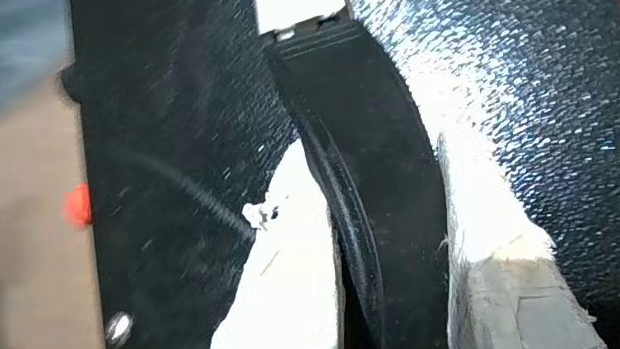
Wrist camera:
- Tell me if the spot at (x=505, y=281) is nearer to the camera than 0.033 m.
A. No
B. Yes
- A. No
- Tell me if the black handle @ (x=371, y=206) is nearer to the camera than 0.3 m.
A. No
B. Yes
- B. Yes
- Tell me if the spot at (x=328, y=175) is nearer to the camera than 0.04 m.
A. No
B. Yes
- A. No
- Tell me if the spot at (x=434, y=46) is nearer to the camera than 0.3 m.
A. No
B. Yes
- B. Yes
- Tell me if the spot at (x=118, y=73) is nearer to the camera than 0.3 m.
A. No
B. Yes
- B. Yes
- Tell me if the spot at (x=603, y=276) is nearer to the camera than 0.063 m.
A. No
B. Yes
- A. No
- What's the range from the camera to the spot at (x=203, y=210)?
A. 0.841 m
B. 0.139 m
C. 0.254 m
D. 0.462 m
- B. 0.139 m
